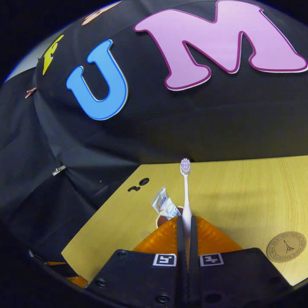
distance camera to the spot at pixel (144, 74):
31.1 cm
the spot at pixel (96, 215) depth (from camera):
51.1 cm
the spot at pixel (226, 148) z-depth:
40.0 cm
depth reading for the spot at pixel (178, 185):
47.2 cm
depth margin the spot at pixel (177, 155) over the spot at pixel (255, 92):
30.3 cm
